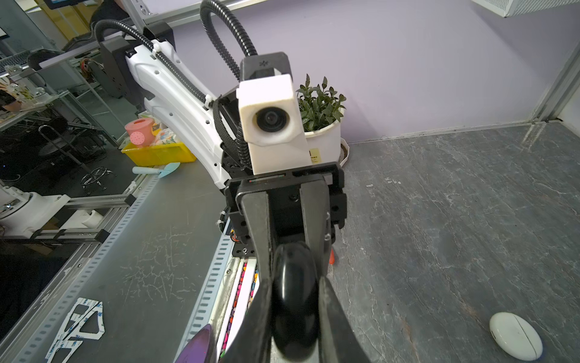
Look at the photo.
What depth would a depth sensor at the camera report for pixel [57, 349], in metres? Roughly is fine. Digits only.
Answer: 0.41
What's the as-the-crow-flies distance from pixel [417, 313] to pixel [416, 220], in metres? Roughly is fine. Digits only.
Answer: 0.16
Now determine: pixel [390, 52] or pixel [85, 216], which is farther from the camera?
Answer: pixel [85, 216]
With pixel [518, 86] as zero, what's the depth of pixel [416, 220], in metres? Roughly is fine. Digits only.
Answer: -0.10
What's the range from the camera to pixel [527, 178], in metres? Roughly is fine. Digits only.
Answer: 0.43
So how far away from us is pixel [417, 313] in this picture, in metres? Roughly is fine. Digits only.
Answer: 0.32
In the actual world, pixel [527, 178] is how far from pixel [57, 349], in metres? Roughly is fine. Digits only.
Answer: 1.03
